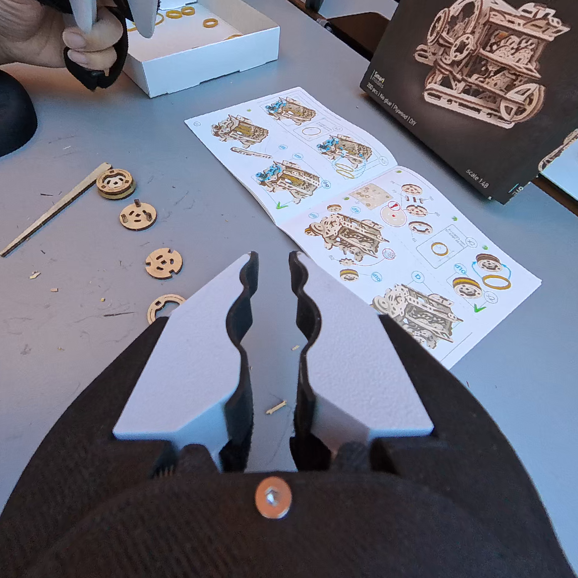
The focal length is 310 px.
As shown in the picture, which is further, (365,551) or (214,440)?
(214,440)

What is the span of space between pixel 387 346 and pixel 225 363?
43 mm

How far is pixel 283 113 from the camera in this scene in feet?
1.037

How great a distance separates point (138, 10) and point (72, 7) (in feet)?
0.144

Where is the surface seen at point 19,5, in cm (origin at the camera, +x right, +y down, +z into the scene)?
(-19.1, -20.0, 20.8)

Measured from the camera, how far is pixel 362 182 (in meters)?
0.274

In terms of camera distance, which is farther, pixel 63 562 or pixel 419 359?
pixel 419 359

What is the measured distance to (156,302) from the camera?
0.195m

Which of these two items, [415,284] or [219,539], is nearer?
[219,539]

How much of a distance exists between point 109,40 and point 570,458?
1.402ft

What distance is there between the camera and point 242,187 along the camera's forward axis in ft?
0.850

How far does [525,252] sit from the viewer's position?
0.257 meters

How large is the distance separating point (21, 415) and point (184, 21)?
0.475m

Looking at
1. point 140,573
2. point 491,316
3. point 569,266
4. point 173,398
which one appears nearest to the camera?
point 140,573

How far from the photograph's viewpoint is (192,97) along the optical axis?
312 millimetres

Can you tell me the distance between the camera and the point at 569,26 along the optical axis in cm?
20.6

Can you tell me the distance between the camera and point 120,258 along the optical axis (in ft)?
0.692

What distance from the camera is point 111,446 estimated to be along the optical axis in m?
0.061

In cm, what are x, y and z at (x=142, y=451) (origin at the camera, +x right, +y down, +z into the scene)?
(-2.9, 3.2, 6.1)

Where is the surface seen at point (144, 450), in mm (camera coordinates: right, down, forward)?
(-28, 31, 61)

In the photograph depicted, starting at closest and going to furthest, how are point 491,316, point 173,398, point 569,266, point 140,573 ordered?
point 140,573, point 173,398, point 491,316, point 569,266

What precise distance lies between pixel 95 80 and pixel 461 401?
13.70 inches

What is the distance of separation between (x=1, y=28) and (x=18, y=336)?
238mm
